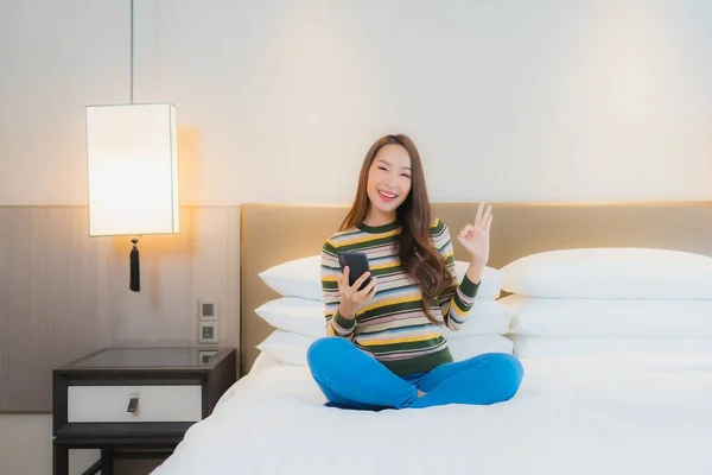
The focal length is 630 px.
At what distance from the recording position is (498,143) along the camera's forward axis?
2.40 meters

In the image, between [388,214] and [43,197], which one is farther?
[43,197]

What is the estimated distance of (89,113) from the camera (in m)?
2.19

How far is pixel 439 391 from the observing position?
1.45m

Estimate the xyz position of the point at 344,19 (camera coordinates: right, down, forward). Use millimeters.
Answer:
(-43, -831, 2400)

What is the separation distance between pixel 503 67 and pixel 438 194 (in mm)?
545

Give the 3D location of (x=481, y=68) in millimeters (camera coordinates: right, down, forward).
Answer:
(478, -646, 2400)

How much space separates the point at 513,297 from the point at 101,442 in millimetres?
1424

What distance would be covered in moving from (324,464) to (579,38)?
1.99 m

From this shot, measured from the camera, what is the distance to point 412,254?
173 cm

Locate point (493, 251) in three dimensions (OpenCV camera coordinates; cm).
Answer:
(51, 5, 232)

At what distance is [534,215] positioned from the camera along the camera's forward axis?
2334 millimetres

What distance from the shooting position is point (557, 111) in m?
2.40

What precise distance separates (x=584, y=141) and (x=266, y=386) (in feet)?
5.07

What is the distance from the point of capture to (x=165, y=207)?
87.0 inches

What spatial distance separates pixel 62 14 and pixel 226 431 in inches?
75.5

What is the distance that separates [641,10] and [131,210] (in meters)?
2.04

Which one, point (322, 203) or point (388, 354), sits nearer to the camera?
point (388, 354)

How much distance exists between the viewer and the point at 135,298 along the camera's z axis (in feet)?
7.81

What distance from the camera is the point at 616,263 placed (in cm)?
201

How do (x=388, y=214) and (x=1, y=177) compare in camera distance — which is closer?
(x=388, y=214)
